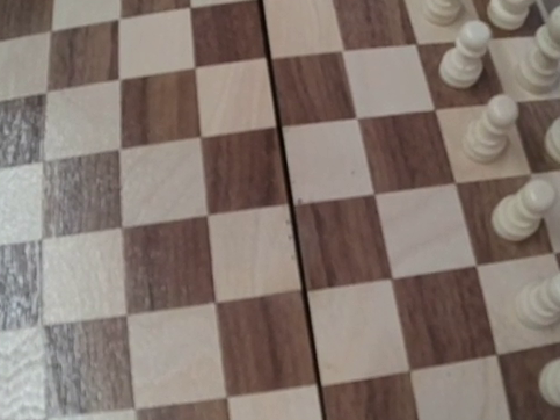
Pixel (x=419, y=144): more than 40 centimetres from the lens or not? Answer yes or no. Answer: No
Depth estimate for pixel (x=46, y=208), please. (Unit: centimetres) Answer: 20.5
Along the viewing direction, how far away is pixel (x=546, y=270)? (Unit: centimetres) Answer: 19.2
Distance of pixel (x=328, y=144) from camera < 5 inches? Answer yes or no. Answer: No
